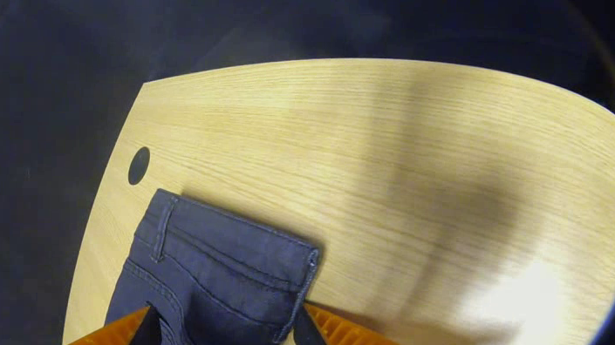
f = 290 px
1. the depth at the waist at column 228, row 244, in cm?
15.4 cm
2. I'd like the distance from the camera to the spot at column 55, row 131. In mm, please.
274 mm
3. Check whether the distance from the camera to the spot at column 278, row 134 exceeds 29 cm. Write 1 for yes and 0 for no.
0
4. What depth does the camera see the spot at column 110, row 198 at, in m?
0.321 m
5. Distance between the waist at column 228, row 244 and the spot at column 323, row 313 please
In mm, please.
72 mm
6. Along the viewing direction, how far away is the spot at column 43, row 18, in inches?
8.0 in
